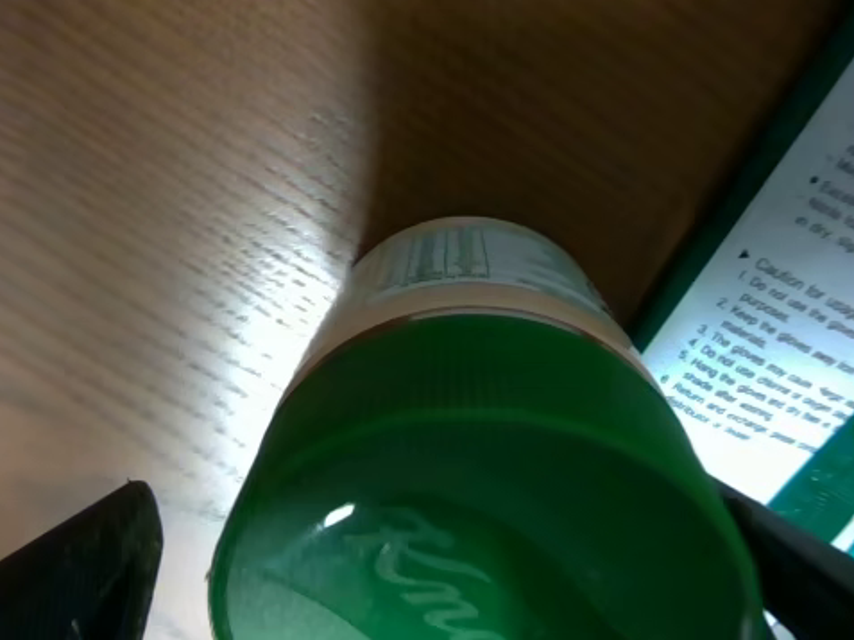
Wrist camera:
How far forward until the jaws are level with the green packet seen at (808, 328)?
roughly 3.6cm
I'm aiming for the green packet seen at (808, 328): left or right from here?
right
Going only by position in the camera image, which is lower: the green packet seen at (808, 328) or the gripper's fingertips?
the gripper's fingertips
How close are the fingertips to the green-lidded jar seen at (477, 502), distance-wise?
roughly 4.0cm
